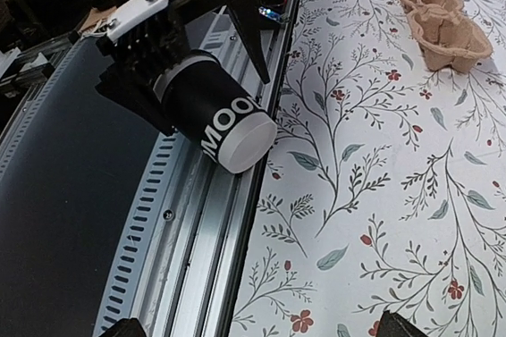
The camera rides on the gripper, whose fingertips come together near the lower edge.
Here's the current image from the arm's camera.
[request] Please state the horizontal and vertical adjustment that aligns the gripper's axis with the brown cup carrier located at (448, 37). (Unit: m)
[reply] 0.256 m to the right; 0.124 m up.
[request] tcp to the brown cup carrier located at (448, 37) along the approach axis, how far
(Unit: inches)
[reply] 11.9 in.
